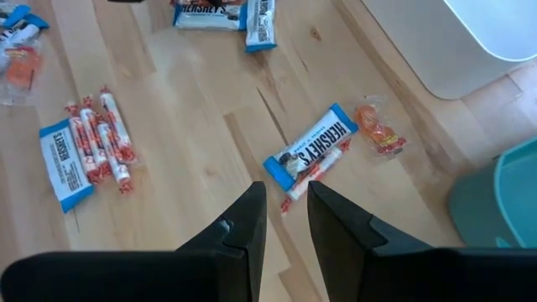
If I wanted my jaws lined up with the teal bin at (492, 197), how far would I slide sideways (inches)? Leave out the unit. Positive means right. 5.2
Is the teal bin beyond where the jaws end up after a 4 in advance along their pointing direction? Write 1 for yes and 0 for no. 0
